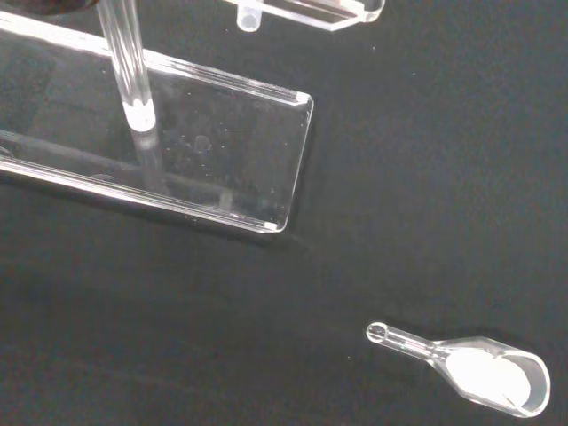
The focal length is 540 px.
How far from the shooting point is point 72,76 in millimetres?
339

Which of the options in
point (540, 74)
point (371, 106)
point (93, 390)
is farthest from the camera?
point (540, 74)

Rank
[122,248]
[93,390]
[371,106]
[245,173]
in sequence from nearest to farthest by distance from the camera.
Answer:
1. [93,390]
2. [122,248]
3. [245,173]
4. [371,106]

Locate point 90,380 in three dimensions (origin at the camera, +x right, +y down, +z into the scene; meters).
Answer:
(-0.102, 0.087, 0.287)

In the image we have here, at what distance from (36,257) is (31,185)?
0.043 m

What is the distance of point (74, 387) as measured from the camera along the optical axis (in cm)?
28.4

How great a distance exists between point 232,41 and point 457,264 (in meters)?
0.207

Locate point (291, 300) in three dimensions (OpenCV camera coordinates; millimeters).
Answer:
(3, 51, 316)

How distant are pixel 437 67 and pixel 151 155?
0.680 ft

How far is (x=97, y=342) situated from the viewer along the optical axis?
0.293 meters

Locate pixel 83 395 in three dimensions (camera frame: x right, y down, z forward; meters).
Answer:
(-0.105, 0.094, 0.284)

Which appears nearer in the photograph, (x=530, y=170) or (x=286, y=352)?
(x=286, y=352)

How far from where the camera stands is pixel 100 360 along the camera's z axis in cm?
29.0

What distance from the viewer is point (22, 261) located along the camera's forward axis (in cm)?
30.0

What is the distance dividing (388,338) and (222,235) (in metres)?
0.114

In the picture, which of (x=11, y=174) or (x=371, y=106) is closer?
(x=11, y=174)

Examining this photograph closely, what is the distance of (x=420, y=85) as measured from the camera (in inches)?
14.85

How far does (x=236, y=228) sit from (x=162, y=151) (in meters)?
0.066

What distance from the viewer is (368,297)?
323 millimetres

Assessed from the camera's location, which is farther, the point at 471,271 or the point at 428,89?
the point at 428,89

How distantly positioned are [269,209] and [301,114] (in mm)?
71

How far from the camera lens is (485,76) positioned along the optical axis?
1.272 ft

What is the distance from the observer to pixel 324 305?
318mm
